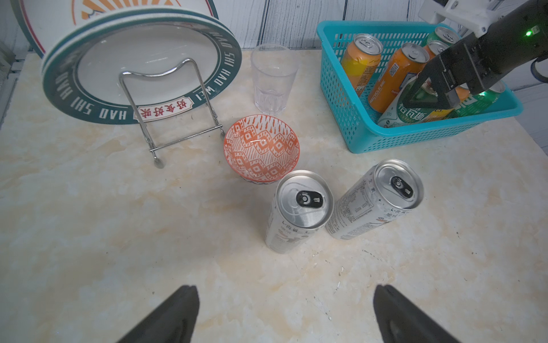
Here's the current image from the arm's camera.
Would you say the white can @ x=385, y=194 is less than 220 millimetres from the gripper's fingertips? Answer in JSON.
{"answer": true}

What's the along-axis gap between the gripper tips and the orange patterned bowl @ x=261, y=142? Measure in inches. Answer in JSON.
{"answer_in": 10.5}

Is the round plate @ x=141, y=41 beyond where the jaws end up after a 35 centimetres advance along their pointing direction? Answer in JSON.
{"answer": false}

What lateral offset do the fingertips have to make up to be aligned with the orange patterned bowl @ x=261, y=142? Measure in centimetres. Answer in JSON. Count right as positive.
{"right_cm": -3.3}

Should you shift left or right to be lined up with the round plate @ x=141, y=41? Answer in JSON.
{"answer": "left"}

